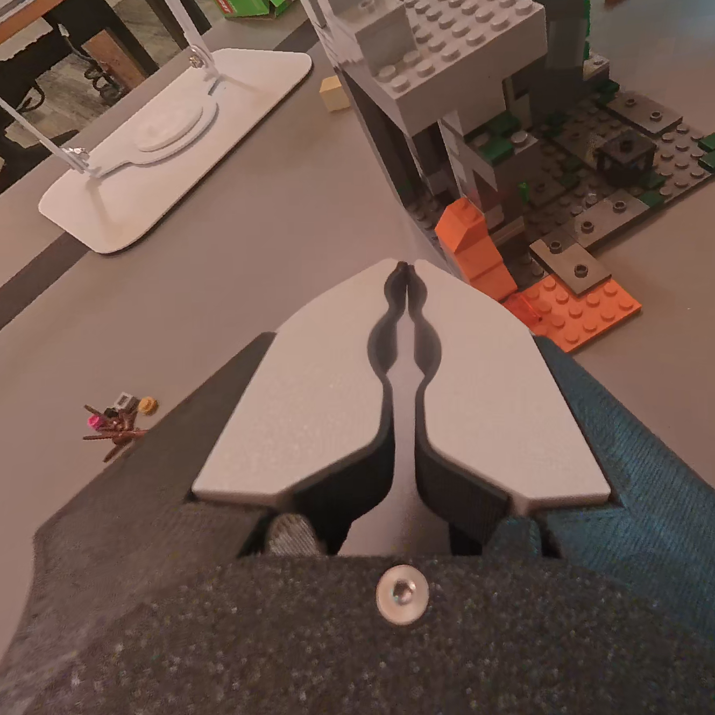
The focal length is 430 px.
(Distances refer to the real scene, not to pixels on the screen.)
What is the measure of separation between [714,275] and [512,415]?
0.133m

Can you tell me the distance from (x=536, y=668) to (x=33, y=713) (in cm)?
4.8

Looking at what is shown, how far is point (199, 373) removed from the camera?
229mm

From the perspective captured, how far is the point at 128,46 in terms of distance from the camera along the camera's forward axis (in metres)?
1.514

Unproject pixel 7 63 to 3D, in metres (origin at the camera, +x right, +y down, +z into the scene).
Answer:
(-1.026, -0.888, 1.309)

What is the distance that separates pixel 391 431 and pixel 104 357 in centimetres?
23.5

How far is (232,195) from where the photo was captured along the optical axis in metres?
0.291

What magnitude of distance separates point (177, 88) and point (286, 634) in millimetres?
477

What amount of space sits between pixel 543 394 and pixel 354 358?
0.037 m

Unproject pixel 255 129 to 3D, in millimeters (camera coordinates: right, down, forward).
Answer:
(-76, -177, 321)

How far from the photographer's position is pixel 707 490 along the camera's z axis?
0.063 meters

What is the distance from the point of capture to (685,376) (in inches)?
5.39

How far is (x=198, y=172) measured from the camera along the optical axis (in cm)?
31.2

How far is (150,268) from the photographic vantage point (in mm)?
289

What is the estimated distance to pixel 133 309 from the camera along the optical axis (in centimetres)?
27.5

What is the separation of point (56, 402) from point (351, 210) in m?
0.191

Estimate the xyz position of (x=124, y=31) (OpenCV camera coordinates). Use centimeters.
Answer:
(-80.7, -115.2, 147.3)

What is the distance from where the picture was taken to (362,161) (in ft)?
0.831
